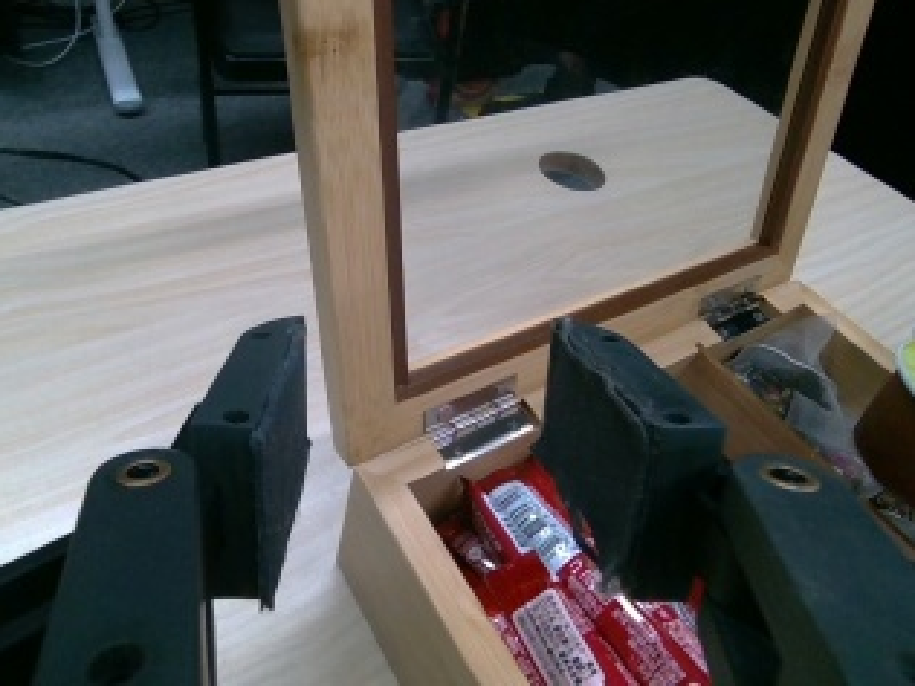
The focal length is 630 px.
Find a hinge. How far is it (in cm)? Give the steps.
Pixel: (485, 418)
Edges: (466, 397), (491, 446)
Span in pixels = √((491 − 466)² + (446 − 397)²) = 55 px
Physical span ≈ 1.8 cm
Distance = focal length × physical span / span in pixels = 630 × 1.8 / 55 = 20.6 cm
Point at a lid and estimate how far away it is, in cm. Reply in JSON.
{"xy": [595, 206], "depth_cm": 21.4}
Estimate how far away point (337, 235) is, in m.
0.159
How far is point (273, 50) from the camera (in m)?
0.996
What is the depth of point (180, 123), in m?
1.539
